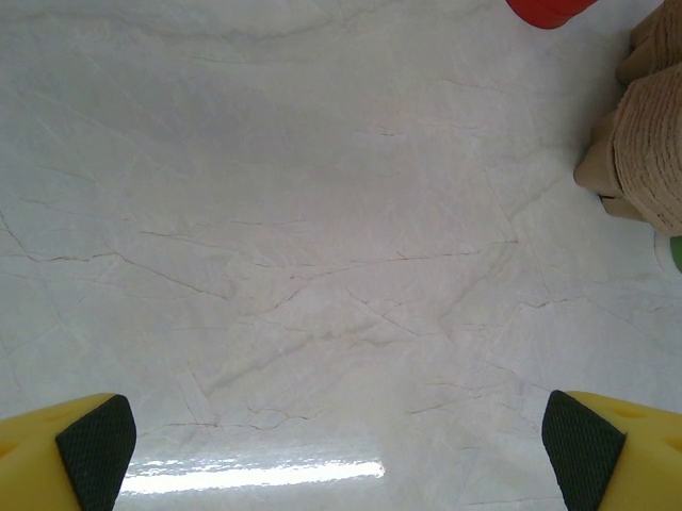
Taken left-right from the claw, the red cup is located 6.1 inches to the right.
To be aimed dead at the red cup, I should move in my camera view up.
